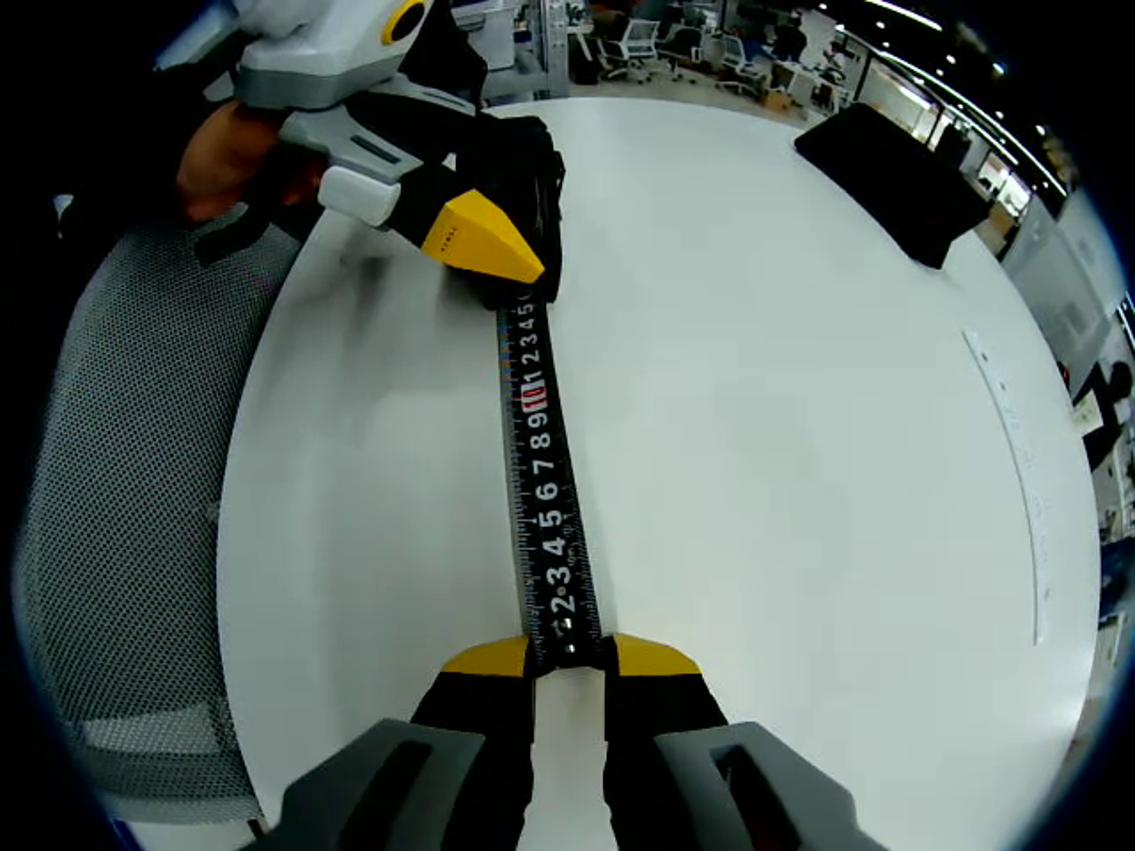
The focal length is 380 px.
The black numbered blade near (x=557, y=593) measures 2.2 centimetres across.
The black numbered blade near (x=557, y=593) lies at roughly 11.1 centimetres from the camera.
